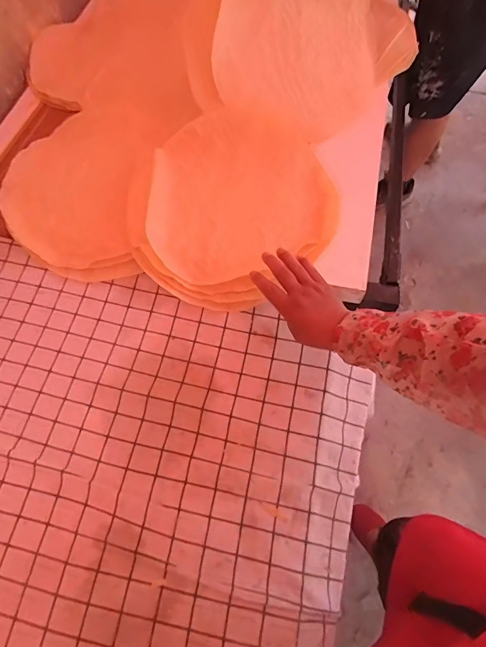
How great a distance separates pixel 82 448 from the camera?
541mm

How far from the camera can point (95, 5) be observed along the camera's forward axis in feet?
3.524

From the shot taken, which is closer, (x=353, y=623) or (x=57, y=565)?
(x=57, y=565)

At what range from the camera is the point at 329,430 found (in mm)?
552

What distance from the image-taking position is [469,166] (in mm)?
1775

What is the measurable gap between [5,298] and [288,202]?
1.713 ft

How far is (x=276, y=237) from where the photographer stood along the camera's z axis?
0.654 metres

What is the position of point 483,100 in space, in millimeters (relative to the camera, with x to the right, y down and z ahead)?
(1215, -1131, 1958)

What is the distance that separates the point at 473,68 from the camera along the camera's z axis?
44.77 inches

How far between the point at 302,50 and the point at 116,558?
0.904 metres

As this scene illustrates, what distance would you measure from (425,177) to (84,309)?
64.00 inches

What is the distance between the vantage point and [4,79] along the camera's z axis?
857 millimetres

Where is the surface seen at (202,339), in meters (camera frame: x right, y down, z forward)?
(-0.064, 0.025, 0.611)

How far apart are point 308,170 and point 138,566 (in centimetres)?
67.5

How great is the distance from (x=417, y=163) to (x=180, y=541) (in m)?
1.701

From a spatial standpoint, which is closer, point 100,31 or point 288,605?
point 288,605

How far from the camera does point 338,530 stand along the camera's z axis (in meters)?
0.522

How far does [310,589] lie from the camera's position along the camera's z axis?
1.572ft

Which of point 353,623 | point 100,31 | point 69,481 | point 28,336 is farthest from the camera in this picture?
point 353,623

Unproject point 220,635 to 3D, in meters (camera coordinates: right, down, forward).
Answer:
(-0.026, 0.367, 0.458)

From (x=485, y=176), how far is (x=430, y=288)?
0.719m

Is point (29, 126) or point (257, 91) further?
point (29, 126)

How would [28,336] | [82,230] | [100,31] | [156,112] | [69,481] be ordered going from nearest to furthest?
[69,481] → [28,336] → [82,230] → [156,112] → [100,31]
